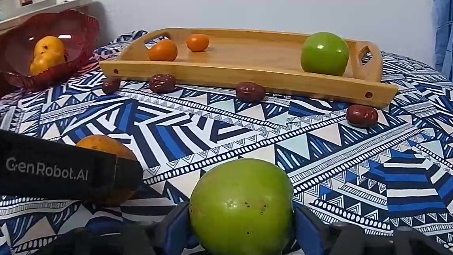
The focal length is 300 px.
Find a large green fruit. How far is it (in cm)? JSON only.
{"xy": [241, 204], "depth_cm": 11.7}
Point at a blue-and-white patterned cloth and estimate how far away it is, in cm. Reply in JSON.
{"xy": [436, 168], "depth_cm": 21.4}
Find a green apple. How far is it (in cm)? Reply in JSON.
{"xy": [324, 50], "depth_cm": 30.4}
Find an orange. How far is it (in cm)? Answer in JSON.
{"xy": [164, 50], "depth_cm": 37.0}
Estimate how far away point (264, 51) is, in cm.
45.5
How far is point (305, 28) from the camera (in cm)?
68.8
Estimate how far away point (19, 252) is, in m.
0.132
